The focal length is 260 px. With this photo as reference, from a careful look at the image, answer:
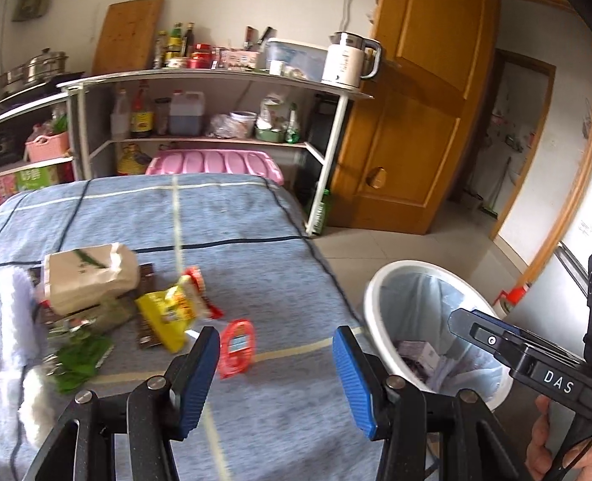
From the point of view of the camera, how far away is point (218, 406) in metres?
0.153

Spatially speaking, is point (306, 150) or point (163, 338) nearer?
point (163, 338)

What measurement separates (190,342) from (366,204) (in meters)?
1.311

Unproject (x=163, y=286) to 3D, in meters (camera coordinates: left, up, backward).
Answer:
(0.130, -0.043, -0.228)

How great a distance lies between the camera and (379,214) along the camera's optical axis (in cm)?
144.0

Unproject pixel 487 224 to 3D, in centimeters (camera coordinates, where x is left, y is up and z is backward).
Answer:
(-221.0, 24.2, -241.9)

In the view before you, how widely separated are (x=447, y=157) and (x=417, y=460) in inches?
63.35

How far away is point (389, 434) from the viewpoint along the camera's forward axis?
55 mm

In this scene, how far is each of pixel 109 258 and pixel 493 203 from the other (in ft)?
13.150

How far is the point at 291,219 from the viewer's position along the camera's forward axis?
15.03 inches

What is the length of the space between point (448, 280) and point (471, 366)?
14.6 centimetres

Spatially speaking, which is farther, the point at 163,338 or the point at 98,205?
the point at 98,205

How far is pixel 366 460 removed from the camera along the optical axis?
13.6 centimetres

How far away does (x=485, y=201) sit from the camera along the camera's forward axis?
2.774m

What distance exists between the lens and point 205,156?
1.078 meters

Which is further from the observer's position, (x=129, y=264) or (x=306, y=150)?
(x=306, y=150)

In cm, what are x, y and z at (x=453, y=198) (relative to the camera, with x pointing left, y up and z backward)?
(-181.3, 51.3, -257.6)

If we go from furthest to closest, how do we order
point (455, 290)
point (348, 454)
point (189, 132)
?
point (189, 132) > point (455, 290) > point (348, 454)

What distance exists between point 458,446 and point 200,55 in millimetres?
1350

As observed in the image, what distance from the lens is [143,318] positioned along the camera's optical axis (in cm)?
18.9

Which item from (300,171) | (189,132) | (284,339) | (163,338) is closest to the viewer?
(163,338)

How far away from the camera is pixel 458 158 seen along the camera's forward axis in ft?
4.284

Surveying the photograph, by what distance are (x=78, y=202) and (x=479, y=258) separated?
2.234 metres
